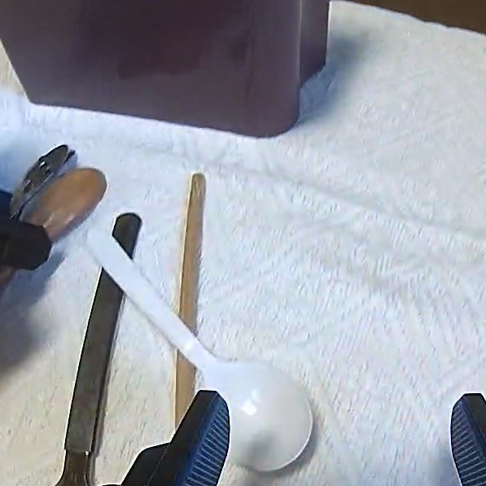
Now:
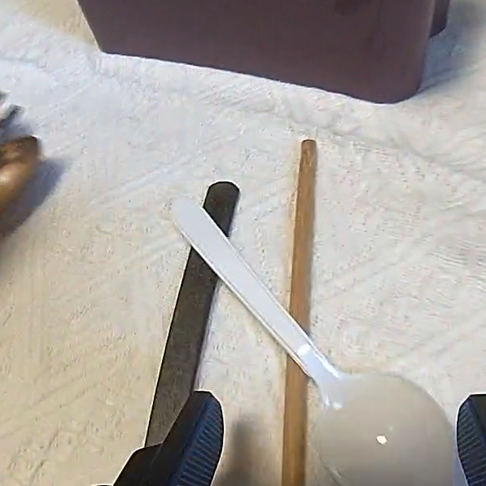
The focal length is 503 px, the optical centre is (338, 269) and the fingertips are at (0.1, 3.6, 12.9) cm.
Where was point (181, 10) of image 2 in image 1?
[95, 66]
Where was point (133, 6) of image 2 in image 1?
[54, 62]
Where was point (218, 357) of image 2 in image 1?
[125, 356]
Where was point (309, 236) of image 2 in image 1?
[196, 254]
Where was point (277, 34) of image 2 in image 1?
[171, 84]
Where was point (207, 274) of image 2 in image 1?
[115, 290]
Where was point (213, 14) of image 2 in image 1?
[119, 69]
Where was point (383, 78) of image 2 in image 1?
[260, 117]
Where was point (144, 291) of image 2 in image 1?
[64, 307]
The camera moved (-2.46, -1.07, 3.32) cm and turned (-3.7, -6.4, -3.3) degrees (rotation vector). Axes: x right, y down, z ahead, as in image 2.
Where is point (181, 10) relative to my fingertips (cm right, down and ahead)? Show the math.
Same point in image 1: (95, 66)
Lens distortion: too large to triangulate
Depth by eye: about 19.2 cm
Right of the camera: about -6.9 cm
Down from the camera: about -11.4 cm
Offset = (right, down, depth) - fingertips = (-6.9, -11.4, 19.2) - (0.1, 3.6, 12.9) = (-7.0, -15.0, 6.3) cm
Between the fingers? no
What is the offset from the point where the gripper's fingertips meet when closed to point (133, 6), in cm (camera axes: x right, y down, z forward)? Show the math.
Same point in image 1: (54, 62)
Lens distortion: too large to triangulate
Depth by eye: about 19.8 cm
Right of the camera: about -9.6 cm
Down from the camera: about -12.4 cm
Offset = (right, down, depth) - fingertips = (-9.6, -12.4, 19.8) - (0.1, 3.6, 12.9) = (-9.7, -16.0, 6.9) cm
Between the fingers? no
